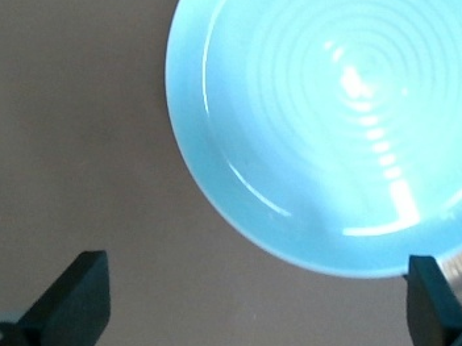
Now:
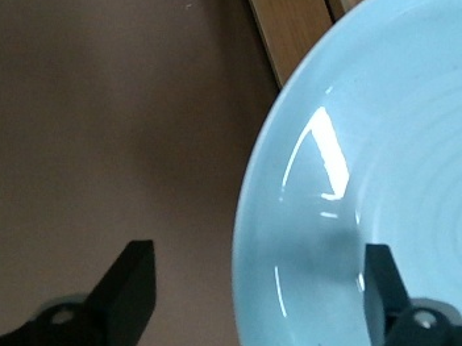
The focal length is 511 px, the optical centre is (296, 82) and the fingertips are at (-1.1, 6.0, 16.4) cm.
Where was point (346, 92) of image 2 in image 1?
out of view
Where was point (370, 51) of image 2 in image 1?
out of view
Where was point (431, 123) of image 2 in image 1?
[303, 7]
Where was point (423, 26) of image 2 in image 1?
out of view
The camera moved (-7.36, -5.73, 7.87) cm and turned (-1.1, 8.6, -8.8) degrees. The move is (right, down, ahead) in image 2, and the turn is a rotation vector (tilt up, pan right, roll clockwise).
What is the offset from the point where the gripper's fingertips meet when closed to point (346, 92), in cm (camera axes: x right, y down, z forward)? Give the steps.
Match in image 1: out of view, so can't triangulate
Estimated depth ≈ 15.9 cm
Right of the camera = (x - centre x) * depth / focal length = (346 - 296) * 15.9 / 511 = 1.6 cm
Down from the camera = (y - centre y) * depth / focal length = (92 - 82) * 15.9 / 511 = 0.3 cm
Offset = (right, down, depth) - fingertips = (1.6, 0.3, 15.9) - (-1.1, 6.0, 16.4) = (2.7, -5.7, -0.5) cm
Would the fingertips close on that exact spot? no
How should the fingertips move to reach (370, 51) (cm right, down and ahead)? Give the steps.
Match in image 1: out of view, so can't triangulate
Estimated depth ≈ 16.0 cm
Right of the camera = (x - centre x) * depth / focal length = (370 - 296) * 16.0 / 511 = 2.3 cm
Down from the camera = (y - centre y) * depth / focal length = (51 - 82) * 16.0 / 511 = -1.0 cm
Offset = (right, down, depth) - fingertips = (2.3, -1.0, 16.0) - (-1.1, 6.0, 16.4) = (3.4, -7.0, -0.4) cm
Would the fingertips close on that exact spot? no
